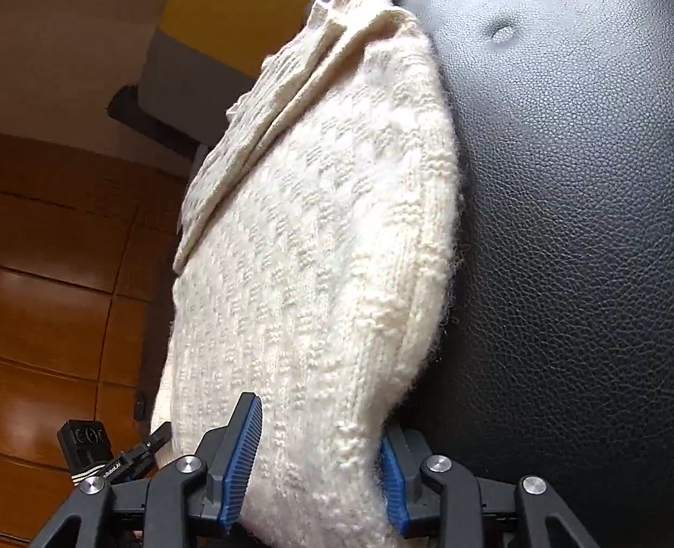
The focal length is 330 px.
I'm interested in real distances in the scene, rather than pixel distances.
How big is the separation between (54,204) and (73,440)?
144.8 centimetres

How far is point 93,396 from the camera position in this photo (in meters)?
0.989

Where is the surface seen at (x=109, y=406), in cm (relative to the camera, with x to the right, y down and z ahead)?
(-90.5, 50.9, 102.0)

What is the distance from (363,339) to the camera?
10.3cm

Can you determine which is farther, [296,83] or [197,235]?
[197,235]

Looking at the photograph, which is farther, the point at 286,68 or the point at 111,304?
the point at 111,304

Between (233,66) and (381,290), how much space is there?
1.086 meters

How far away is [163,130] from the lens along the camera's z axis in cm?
115.6

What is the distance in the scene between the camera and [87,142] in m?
1.266

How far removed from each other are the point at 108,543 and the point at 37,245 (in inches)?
63.17

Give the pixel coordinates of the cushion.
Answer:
(590,258)

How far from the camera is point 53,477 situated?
0.725 meters

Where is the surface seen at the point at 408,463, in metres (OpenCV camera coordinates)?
(0.020, 0.050, 0.078)

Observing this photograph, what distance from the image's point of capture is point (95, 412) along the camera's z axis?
0.971m

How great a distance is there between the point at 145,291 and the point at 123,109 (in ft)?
2.701

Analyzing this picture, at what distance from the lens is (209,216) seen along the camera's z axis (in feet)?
1.225

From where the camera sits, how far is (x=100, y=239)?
1.246 meters

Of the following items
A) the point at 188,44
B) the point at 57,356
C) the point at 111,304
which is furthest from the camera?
the point at 111,304

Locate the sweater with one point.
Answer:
(320,285)
